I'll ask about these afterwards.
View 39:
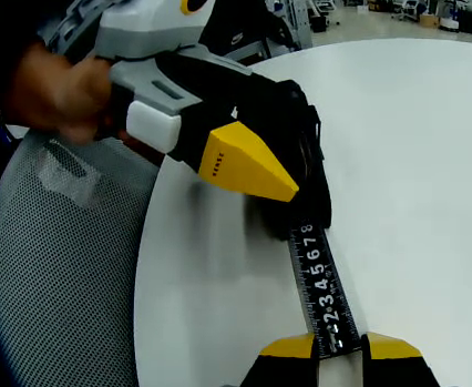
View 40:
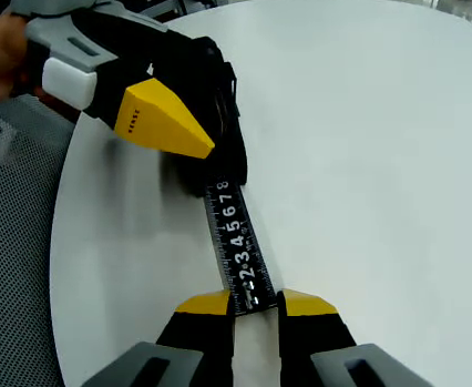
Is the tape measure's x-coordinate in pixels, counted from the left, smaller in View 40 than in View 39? yes
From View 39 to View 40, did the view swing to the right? yes
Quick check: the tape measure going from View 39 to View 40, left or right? left
